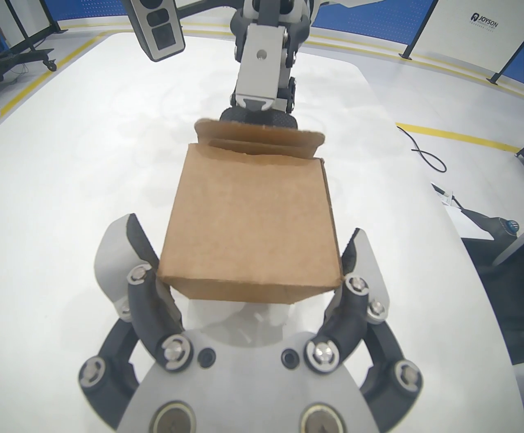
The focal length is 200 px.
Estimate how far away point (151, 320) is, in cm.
6.7
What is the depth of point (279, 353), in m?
0.059
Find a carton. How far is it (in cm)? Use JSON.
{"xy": [249, 222], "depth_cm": 9.3}
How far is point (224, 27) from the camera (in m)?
2.210
